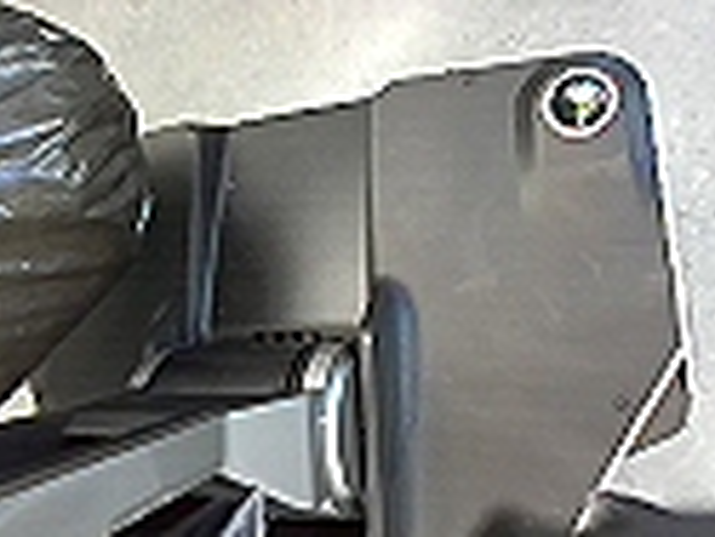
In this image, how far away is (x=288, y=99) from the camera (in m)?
0.791

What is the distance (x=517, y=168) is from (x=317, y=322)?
21.3 centimetres

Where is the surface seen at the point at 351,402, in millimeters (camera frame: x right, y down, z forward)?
(-4, 95, 364)

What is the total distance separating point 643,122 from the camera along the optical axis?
0.378 m

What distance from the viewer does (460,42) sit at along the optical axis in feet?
2.311

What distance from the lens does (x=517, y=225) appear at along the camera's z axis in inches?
15.67

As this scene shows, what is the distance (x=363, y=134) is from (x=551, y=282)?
22.9 centimetres

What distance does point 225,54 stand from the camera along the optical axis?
83.7cm

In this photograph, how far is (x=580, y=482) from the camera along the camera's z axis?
1.165 feet

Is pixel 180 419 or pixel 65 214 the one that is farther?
pixel 65 214

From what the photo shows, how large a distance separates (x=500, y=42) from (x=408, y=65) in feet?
0.411

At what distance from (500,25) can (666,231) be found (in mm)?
447

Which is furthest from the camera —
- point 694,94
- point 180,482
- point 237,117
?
point 237,117

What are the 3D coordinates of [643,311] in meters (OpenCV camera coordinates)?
(0.199, 0.030, 0.359)

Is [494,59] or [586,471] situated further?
[494,59]

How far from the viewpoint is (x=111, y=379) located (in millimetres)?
498

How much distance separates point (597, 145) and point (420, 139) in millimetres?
138

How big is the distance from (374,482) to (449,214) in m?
0.212

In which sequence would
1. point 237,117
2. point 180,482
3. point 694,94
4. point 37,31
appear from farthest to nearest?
1. point 237,117
2. point 694,94
3. point 37,31
4. point 180,482

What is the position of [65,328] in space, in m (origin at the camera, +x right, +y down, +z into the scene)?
(-0.207, 0.043, 0.368)

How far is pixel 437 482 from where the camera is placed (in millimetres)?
380

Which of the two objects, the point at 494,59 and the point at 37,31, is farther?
the point at 494,59

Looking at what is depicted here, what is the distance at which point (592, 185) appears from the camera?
384mm
